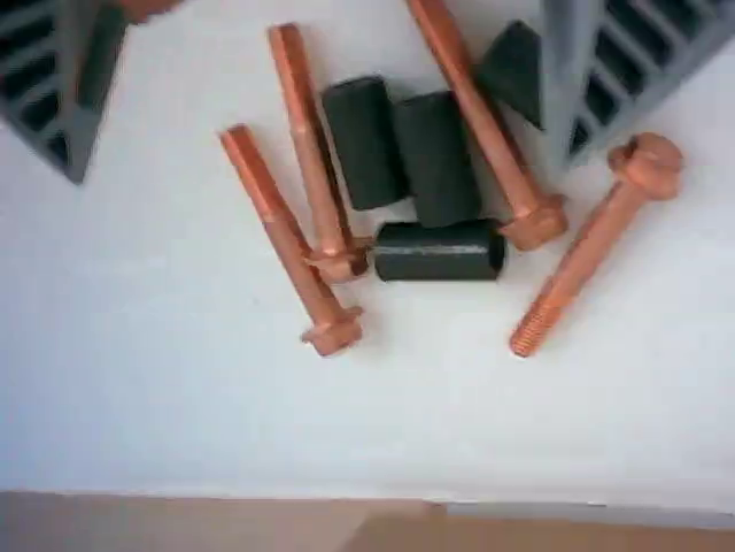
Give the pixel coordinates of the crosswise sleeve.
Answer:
(439, 250)

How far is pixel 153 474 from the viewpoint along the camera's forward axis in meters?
0.232

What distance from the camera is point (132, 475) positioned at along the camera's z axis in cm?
23.2
